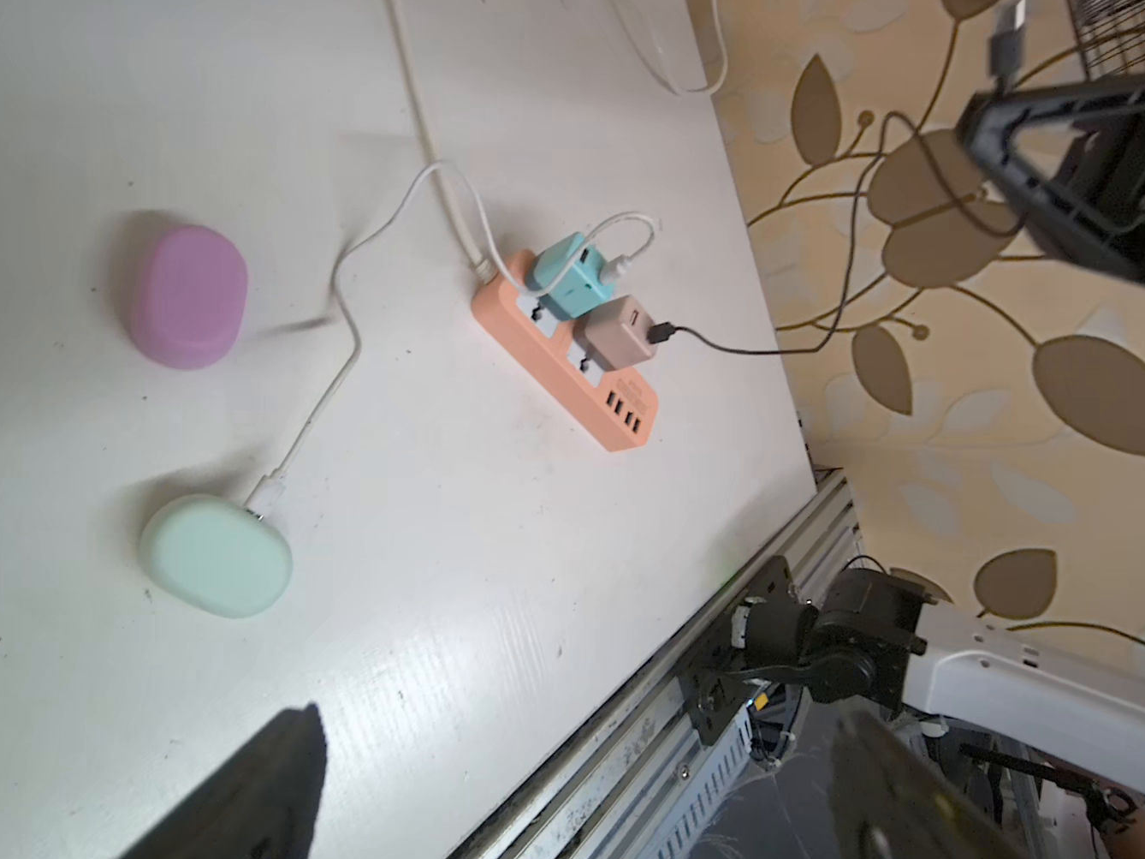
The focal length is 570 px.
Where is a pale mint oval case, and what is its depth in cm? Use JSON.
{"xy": [216, 557], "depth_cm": 23.8}
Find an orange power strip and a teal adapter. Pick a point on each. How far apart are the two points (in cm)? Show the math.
Orange power strip: at (610, 400), depth ≈ 41.6 cm
Teal adapter: at (576, 293), depth ≈ 36.0 cm
Difference in the image plane ≈ 6.6 cm
Depth difference = 41.6 - 36.0 = 5.6 cm
Distance = √(difference in the image plane² + depth difference²) = √(6.6² + 5.6²) = 8.7 cm
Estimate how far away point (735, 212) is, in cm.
65.0
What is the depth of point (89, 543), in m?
0.23
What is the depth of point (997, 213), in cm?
58.0
